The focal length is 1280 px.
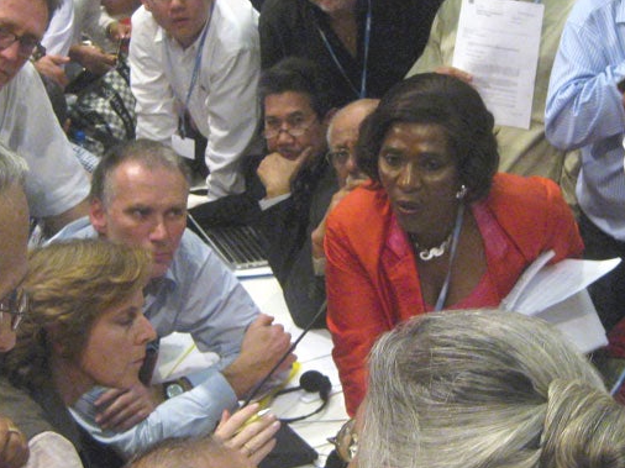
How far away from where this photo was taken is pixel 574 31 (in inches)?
119

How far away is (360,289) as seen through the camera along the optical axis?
252 centimetres

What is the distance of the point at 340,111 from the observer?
318cm

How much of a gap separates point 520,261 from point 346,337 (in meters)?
0.37

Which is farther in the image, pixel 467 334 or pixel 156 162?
pixel 156 162

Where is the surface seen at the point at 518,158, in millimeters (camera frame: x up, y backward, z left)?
(186, -3141, -509)

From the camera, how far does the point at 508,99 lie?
10.3ft

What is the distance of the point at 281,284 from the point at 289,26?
2.76 feet

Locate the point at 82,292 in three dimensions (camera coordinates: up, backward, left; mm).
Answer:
(-96, -2176, 386)

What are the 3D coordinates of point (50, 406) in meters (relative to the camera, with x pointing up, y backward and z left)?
(-0.28, -2.14, 0.43)

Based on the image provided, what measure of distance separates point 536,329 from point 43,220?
1.90 m

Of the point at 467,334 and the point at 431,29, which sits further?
the point at 431,29

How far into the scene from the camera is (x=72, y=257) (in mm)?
2224

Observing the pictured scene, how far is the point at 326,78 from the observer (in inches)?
140

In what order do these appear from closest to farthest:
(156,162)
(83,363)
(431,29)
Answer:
(83,363) → (156,162) → (431,29)

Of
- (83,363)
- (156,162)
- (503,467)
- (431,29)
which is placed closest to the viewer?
(503,467)

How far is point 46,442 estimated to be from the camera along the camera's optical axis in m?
1.94

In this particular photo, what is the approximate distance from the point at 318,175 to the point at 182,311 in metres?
0.63

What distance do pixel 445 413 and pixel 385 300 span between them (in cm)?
132

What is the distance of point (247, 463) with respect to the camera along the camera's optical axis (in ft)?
6.29

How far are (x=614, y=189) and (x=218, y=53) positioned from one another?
1355 millimetres

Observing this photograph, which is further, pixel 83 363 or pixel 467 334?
pixel 83 363

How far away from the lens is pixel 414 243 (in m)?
2.54
